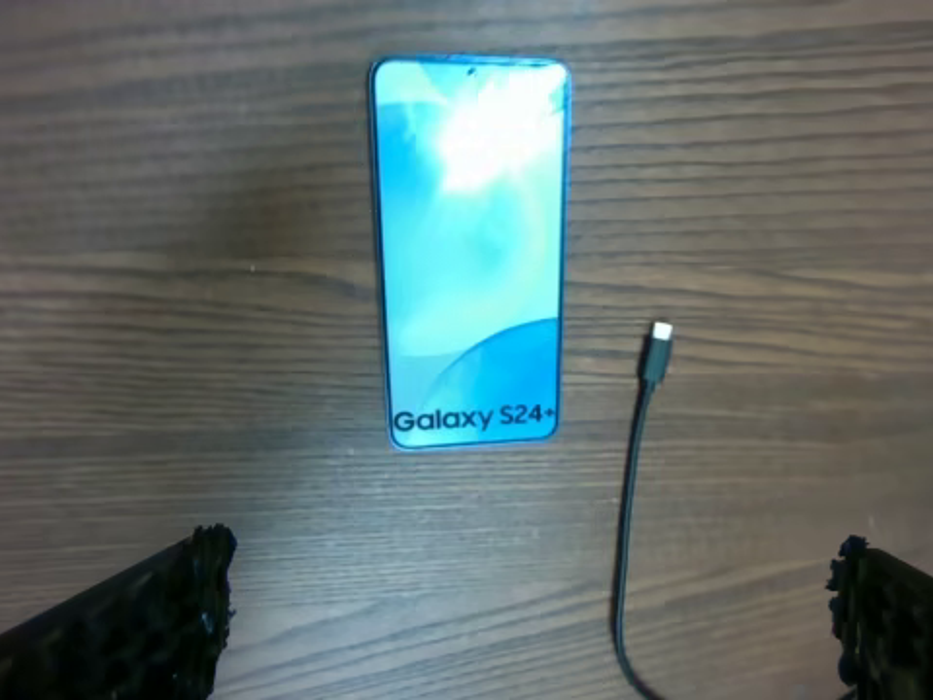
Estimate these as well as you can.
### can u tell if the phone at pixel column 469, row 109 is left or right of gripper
left

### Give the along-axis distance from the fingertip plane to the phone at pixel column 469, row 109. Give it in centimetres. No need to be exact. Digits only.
18

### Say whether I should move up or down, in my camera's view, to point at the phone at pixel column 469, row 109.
up

